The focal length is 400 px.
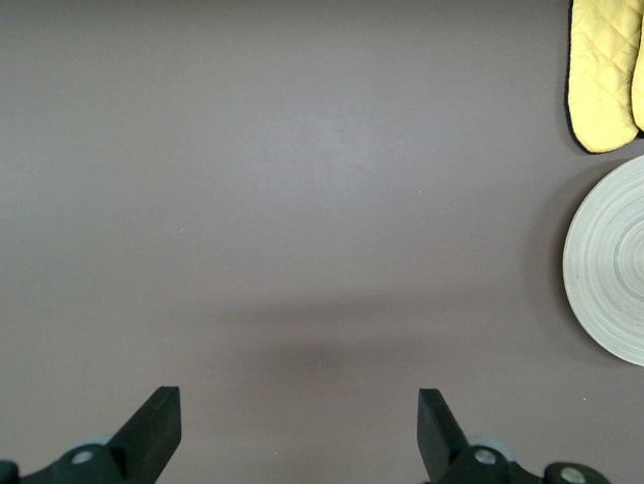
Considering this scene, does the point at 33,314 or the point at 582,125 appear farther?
the point at 33,314

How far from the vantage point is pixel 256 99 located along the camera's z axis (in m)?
0.559

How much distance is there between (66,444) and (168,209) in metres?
0.390

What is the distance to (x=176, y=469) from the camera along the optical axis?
23.66 inches

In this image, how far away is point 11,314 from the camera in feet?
1.948

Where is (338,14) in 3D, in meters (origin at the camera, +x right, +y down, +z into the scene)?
(0.023, -0.311, 0.547)

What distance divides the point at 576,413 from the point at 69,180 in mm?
805

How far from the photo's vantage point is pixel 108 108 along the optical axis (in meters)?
0.567

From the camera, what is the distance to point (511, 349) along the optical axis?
1.870ft

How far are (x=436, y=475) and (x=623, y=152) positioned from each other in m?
0.604

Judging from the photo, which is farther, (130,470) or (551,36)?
(551,36)

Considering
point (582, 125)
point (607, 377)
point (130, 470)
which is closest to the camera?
point (130, 470)

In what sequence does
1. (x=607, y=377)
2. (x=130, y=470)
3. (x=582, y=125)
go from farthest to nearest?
1. (x=607, y=377)
2. (x=582, y=125)
3. (x=130, y=470)

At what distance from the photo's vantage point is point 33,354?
1.958 feet

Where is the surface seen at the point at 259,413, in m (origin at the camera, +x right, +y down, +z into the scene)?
(-0.092, 0.252, 0.590)

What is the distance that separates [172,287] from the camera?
1.908ft

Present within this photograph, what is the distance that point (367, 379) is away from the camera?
1.902 ft

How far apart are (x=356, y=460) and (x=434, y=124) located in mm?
497

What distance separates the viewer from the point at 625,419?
571 millimetres

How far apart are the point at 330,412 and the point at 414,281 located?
8.95 inches

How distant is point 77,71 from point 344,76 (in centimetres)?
37.5

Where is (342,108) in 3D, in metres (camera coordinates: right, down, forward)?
(0.029, -0.183, 0.555)
